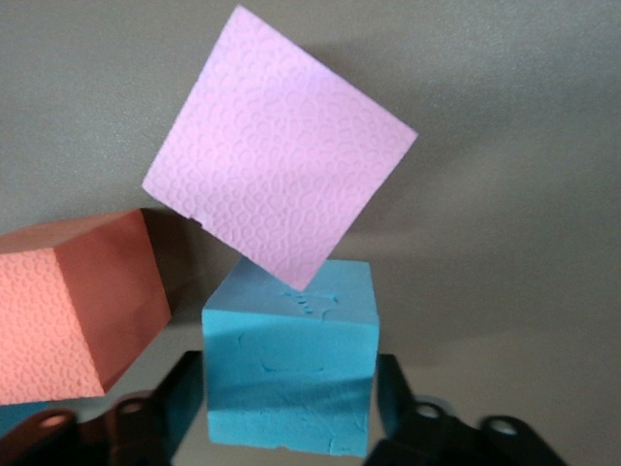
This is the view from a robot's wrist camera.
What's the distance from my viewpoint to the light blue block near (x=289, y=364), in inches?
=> 5.2
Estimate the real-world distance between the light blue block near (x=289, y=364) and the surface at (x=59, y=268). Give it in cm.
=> 8.5
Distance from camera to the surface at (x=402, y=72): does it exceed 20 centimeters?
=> Nope
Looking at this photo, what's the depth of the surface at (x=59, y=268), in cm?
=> 12.6
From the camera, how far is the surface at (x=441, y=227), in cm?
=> 17.4
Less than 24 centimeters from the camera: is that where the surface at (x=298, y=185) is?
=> Yep
